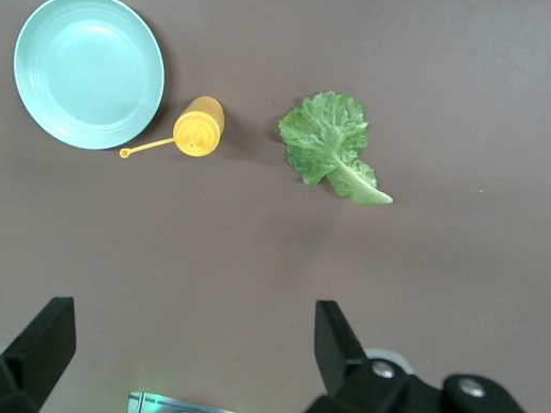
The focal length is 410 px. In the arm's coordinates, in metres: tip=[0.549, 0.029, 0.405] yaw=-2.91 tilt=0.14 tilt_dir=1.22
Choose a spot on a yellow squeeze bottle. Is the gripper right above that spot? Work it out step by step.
Yellow squeeze bottle: pixel (197, 128)
Spot straight below the gripper: (237, 135)
Gap right in the picture ≈ -0.034 m
Gap up in the picture ≈ 0.032 m
Picture right, in the arm's axes = (cos(yaw), sin(yaw)) = (cos(-2.91), sin(-2.91)) = (-0.973, -0.230)
Picture up, in the arm's axes = (-sin(yaw), cos(yaw)) = (0.230, -0.973)
Move = gap right × picture right + gap up × picture up = -0.034 × (-0.973, -0.230) + 0.032 × (0.230, -0.973) = (0.040, -0.023) m
New position = tip + move = (0.549, 0.029) + (0.040, -0.023) = (0.589, 0.006) m
Distance to move = √(0.040² + (-0.023)²) = 0.046 m
Lined up (within 0.02 m)? 0.046 ≥ 0.02, so no
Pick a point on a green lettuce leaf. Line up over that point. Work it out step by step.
Green lettuce leaf: pixel (325, 137)
Spot straight below the gripper: (237, 135)
Gap right in the picture ≈ 0.115 m
Gap up in the picture ≈ 0.002 m
Picture right, in the arm's axes = (cos(yaw), sin(yaw)) = (cos(-2.91), sin(-2.91)) = (-0.973, -0.230)
Picture up, in the arm's axes = (-sin(yaw), cos(yaw)) = (0.230, -0.973)
Move = gap right × picture right + gap up × picture up = 0.115 × (-0.973, -0.230) + 0.002 × (0.230, -0.973) = (-0.111, -0.028) m
New position = tip + move = (0.549, 0.029) + (-0.111, -0.028) = (0.438, 0.001) m
Distance to move = √((-0.111)² + (-0.028)²) = 0.114 m
Lined up before the move (within 0.02 m)? 0.114 ≥ 0.02, so no
